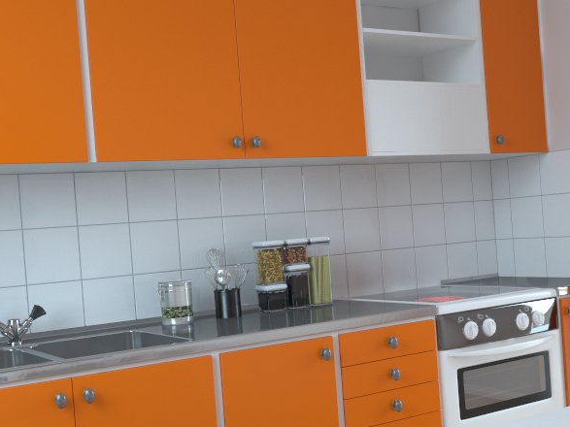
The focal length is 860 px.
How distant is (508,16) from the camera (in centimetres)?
364

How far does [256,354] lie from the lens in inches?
101

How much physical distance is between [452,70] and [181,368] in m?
1.92

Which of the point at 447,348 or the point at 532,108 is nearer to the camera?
the point at 447,348

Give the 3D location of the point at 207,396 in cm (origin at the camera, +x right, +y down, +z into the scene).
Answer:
(-22, 53, 247)

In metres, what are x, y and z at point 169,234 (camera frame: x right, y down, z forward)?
(-0.42, 0.08, 3.17)

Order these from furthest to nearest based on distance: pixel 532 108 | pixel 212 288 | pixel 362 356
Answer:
pixel 532 108
pixel 212 288
pixel 362 356

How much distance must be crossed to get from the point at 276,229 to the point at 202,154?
2.14 feet

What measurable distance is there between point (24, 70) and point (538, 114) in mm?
2184

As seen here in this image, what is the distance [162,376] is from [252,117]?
3.24 ft

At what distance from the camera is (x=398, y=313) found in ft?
9.36

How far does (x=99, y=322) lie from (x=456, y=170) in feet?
5.89

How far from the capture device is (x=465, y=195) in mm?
3947

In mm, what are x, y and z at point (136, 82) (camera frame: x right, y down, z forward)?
(-468, -411, 2746)

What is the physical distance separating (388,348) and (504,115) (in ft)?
4.23

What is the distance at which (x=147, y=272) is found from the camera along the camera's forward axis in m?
3.11

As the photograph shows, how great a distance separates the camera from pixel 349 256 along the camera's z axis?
3.58 meters

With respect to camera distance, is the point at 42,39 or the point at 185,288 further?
the point at 185,288

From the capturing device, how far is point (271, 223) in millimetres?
3394

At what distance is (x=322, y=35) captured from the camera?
3.13 m

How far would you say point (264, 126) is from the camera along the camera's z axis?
2982 mm

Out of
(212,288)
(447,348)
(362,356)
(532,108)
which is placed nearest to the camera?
(362,356)

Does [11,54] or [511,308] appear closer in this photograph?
[11,54]
